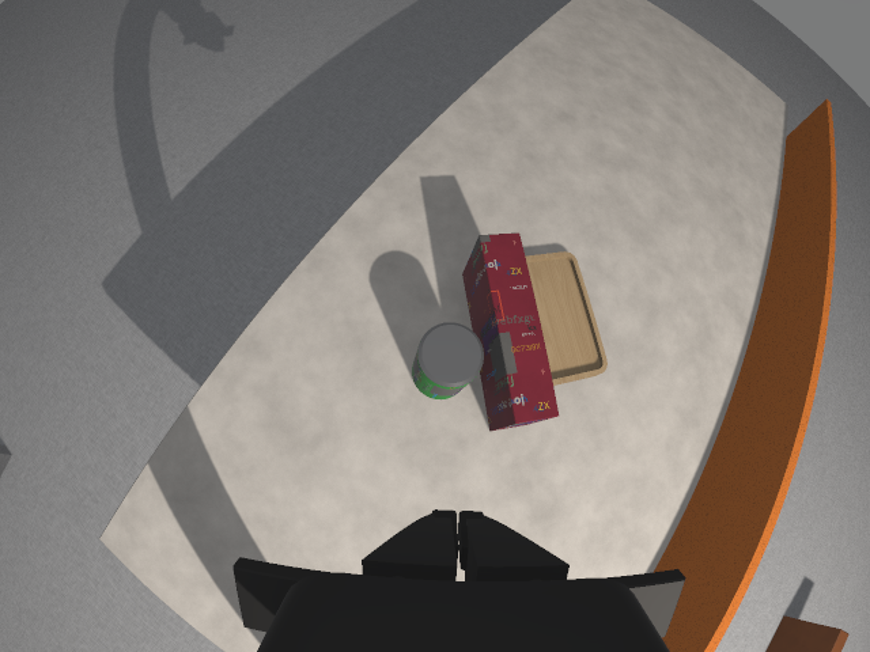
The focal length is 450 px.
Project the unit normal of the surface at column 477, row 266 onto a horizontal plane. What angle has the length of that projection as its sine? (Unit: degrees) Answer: around 90°
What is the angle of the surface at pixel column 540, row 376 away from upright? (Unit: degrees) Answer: around 90°
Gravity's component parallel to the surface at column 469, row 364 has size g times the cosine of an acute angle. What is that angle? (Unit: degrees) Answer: around 89°
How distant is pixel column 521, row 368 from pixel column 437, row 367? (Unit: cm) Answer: around 9 centimeters
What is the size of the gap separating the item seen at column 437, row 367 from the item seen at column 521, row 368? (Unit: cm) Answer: around 2 centimeters
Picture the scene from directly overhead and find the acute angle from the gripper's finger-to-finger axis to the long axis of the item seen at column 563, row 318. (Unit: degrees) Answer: around 75°
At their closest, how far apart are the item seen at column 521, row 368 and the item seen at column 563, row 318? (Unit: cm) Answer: around 2 centimeters
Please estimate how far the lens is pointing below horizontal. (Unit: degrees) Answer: around 72°
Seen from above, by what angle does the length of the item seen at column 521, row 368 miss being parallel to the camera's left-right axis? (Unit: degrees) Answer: around 81°
